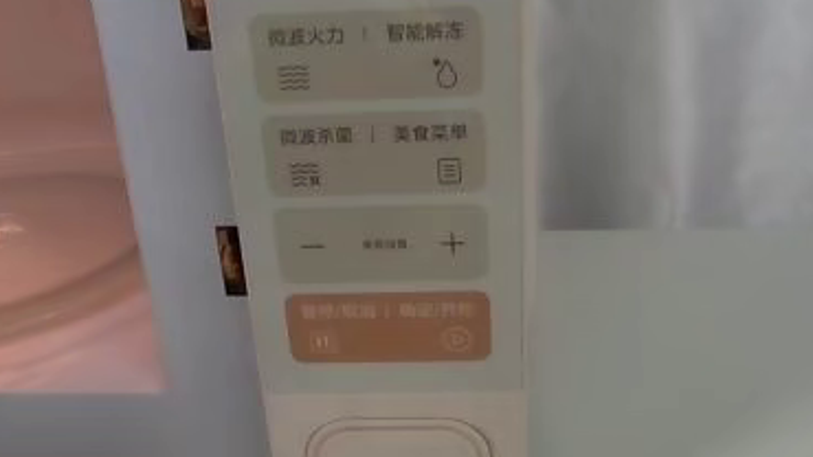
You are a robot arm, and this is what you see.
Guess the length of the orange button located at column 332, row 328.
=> 0.059 meters
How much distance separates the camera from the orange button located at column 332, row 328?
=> 0.252 meters
